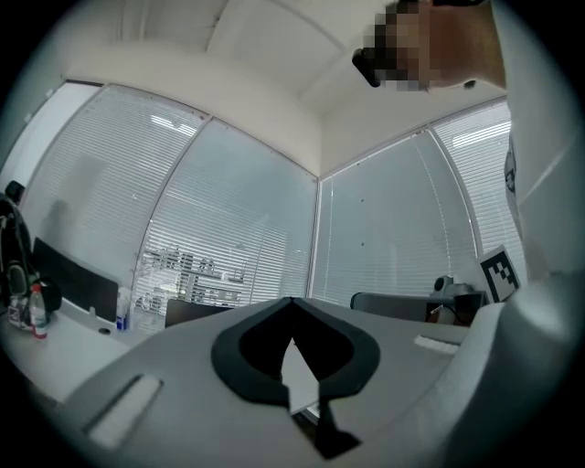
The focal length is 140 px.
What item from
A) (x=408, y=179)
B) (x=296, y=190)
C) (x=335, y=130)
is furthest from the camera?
(x=335, y=130)

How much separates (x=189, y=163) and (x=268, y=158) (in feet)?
2.08

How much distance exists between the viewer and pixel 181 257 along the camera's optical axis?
0.66 meters

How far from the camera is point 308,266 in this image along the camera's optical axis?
3.962 ft

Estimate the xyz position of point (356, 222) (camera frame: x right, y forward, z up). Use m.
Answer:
(0.491, 0.996, 0.073)

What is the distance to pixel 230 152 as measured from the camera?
0.92 meters

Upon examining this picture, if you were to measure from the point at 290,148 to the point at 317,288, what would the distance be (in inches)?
54.13

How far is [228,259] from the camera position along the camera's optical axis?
0.82 meters

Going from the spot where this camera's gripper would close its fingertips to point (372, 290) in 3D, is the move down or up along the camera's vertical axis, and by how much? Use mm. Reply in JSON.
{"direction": "down", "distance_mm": 311}

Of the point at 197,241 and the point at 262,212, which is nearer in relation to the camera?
the point at 197,241

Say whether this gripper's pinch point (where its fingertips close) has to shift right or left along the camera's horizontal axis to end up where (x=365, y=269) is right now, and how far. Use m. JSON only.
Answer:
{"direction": "right", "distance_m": 0.476}

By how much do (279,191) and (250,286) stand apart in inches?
30.69

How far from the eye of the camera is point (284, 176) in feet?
3.92

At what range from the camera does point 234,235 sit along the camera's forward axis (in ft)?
2.85

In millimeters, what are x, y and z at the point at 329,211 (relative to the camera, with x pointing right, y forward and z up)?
(343, 1252, 192)

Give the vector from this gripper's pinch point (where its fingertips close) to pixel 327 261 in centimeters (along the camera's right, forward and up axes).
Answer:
(28.2, 100.0, -19.4)

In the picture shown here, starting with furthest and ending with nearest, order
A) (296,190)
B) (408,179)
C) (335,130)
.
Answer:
(335,130) > (296,190) > (408,179)

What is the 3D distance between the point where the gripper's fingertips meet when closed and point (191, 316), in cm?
86.1

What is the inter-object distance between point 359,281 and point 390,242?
1.059ft

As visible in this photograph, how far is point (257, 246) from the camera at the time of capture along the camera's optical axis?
95.4 centimetres

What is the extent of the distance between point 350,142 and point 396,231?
3.589 feet

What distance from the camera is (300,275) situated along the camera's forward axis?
44.86 inches

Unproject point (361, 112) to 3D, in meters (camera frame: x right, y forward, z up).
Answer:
(0.812, 1.224, 1.412)

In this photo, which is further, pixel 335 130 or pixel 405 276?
pixel 335 130

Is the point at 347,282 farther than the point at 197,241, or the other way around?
the point at 347,282

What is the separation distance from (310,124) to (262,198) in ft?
4.68

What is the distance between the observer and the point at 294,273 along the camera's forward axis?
110.7 cm
